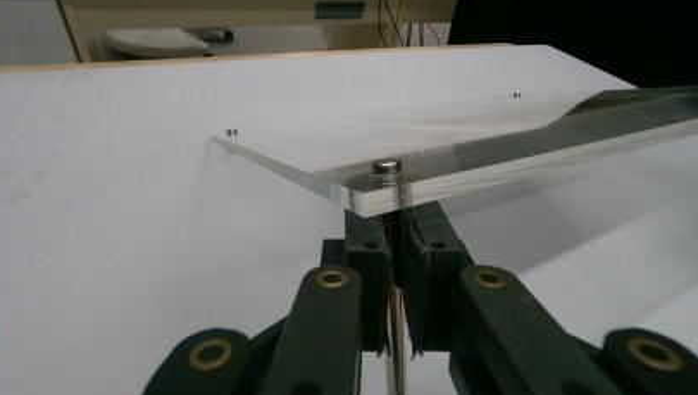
please estimate depth for the thin metal pin seen at (397,335) Answer: 3.5in
Would you say the spot at pixel (481,271) is behind the spot at pixel (342,81), depth-wise, from the camera's view? Answer: no
I need to know if the spot at pixel (49,283) is closer than 5in to the camera. Answer: no
Depth of the spot at pixel (38,50) minus depth of the spot at pixel (461,257)? Answer: 38.9in
Estimate how far from the lens the spot at pixel (97,121) is. Answer: 11.2in
I'd like the distance from the camera to the spot at pixel (219,69). Answer: 15.0in
